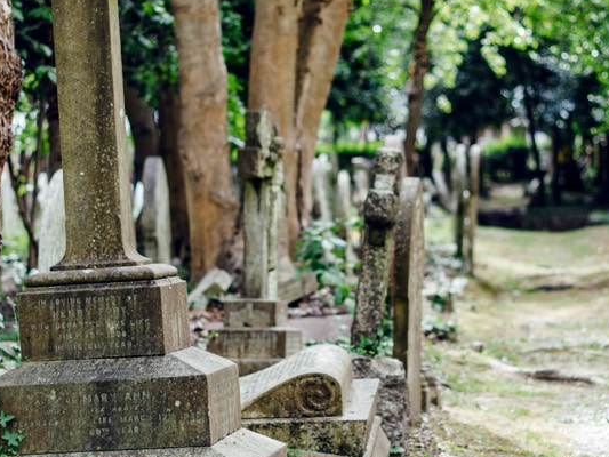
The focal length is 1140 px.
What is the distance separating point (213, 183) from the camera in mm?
11532

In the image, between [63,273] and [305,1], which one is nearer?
[63,273]

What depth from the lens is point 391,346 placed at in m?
8.57

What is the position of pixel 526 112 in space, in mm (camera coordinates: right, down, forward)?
(6620, -3463, 34074)

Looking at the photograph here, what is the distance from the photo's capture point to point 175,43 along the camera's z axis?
12364 millimetres

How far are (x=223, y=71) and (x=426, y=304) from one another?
15.4ft

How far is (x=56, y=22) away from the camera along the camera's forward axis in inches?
211

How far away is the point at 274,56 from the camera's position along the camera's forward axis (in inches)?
466

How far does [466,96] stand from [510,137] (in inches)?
527

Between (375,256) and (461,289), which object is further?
(461,289)

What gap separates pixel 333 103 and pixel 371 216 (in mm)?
17614

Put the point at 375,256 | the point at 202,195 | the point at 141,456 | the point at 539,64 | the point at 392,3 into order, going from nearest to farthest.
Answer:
the point at 141,456, the point at 375,256, the point at 202,195, the point at 392,3, the point at 539,64

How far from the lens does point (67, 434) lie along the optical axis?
5.00 meters

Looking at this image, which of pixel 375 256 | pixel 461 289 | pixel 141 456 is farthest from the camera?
pixel 461 289

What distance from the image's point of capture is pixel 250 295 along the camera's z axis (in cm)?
849

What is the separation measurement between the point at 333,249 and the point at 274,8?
301cm

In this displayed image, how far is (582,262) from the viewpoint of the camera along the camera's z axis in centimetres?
2265

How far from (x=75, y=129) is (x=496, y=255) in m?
18.9

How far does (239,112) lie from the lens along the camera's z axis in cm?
1358

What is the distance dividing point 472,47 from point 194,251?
2369 centimetres

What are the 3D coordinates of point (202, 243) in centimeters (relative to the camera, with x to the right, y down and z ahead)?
(-105, 16, 1179)

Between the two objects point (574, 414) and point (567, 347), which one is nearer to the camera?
point (574, 414)

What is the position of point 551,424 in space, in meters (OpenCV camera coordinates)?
(2.06, 1.64, 9.53)
